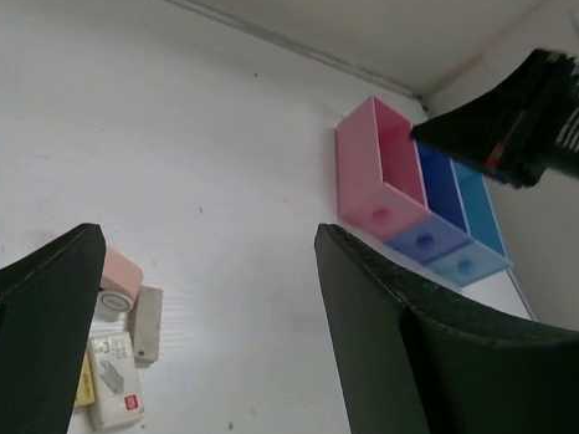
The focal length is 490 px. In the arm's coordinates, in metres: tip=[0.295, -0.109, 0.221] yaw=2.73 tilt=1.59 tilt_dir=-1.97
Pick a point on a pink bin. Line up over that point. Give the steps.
Pink bin: pixel (382, 200)
Where the gripper would land: (24, 403)
Gap right in the image ≈ 0.315 m
Gap up in the image ≈ 0.251 m
Image right, in the arm's axes = (cos(yaw), sin(yaw)) = (cos(2.73), sin(2.73)) = (-0.916, 0.400)
Image up, in the arm's axes = (-sin(yaw), cos(yaw)) = (-0.400, -0.916)
Move = gap right · image right + gap up · image up = 0.315 · (-0.916, 0.400) + 0.251 · (-0.400, -0.916) = (-0.389, -0.104) m
Goal = tip + move = (0.295, -0.109) + (-0.389, -0.104) = (-0.094, -0.213) m
Length of the move = √((-0.389)² + (-0.104)²) = 0.403 m
Lined up before the move (within 0.02 m)? 0.403 ≥ 0.02, so no
